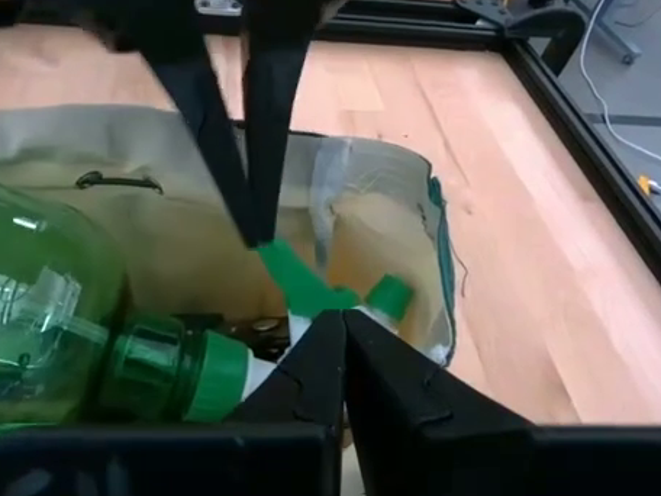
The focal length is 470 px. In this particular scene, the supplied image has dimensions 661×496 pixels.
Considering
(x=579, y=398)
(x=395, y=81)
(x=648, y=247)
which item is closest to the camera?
(x=579, y=398)

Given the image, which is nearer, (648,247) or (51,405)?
(51,405)

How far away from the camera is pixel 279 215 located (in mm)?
166

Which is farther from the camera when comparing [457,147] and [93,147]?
[457,147]

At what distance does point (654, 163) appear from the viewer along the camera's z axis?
6.539 feet

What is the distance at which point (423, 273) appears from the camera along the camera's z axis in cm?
15.4

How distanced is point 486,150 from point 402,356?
367 mm

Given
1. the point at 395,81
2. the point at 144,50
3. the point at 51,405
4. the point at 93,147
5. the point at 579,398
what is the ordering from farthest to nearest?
the point at 395,81
the point at 579,398
the point at 93,147
the point at 51,405
the point at 144,50

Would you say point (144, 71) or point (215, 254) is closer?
point (215, 254)

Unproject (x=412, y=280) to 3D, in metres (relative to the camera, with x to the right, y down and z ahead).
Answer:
(0.026, 0.011, 0.157)

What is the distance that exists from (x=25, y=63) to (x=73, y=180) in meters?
0.284

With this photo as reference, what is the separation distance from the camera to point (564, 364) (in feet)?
0.963

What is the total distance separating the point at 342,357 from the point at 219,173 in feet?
0.241

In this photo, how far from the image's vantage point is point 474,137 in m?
0.421

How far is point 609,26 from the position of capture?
8.636ft

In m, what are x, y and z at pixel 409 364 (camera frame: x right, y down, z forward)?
(0.013, 0.019, 0.077)

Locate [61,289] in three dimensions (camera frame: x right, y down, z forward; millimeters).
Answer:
(-86, 13, 144)

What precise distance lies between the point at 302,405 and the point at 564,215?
0.369m

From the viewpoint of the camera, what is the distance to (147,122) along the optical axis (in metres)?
0.172

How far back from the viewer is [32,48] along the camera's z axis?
15.17 inches

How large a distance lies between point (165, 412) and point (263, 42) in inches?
4.65

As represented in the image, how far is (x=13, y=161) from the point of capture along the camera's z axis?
6.63 inches

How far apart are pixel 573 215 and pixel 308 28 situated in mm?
325
